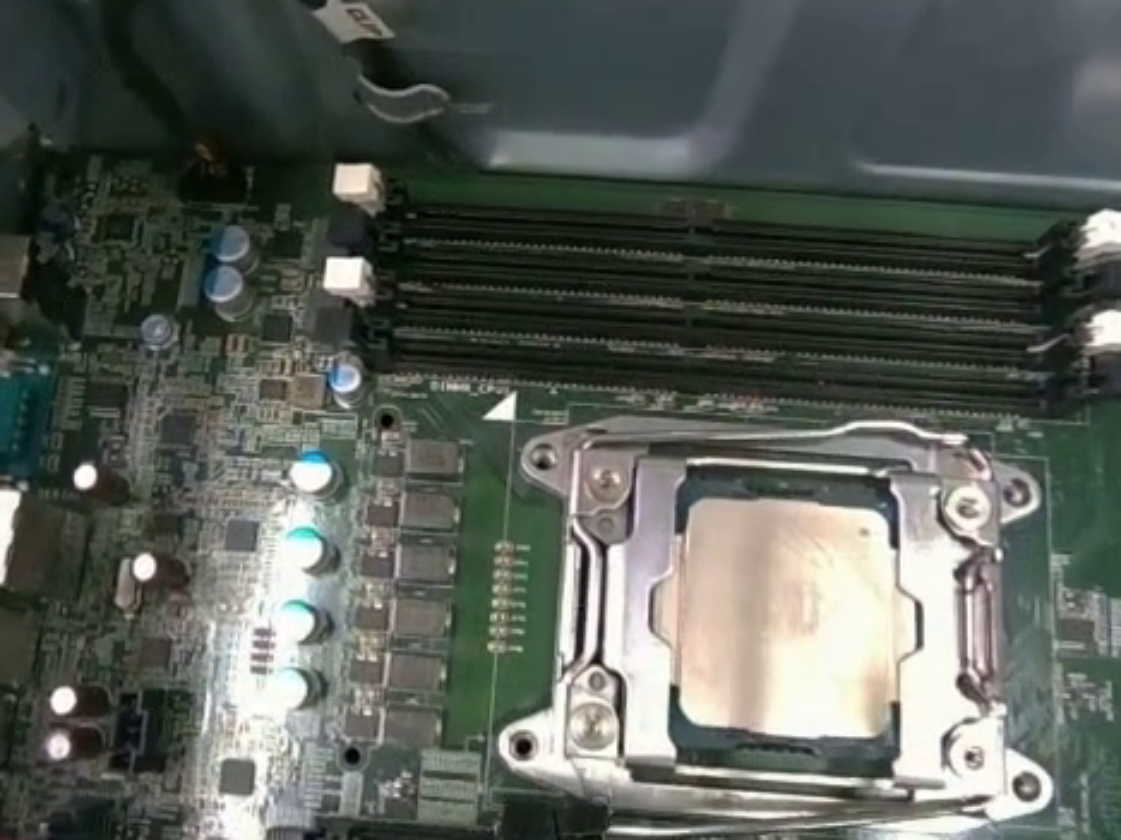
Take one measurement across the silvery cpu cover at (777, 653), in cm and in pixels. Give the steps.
Physical size ≈ 7.5 cm
Edge pixels: (774, 823), (781, 430)
Apparent size = √((781 − 774)² + (823 − 430)²) = 393 px
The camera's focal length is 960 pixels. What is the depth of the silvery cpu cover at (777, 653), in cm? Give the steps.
Distance from the camera = focal length × physical size ÷ apparent size = 960 × 7.5 ÷ 393 = 18.3 cm
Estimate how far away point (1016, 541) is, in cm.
18.6
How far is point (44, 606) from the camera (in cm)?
18.5
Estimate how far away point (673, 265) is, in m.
0.20
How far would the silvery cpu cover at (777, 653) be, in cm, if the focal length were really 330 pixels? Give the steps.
Distance from the camera = focal length × physical size ÷ apparent size = 330 × 7.5 ÷ 393 = 6.3 cm
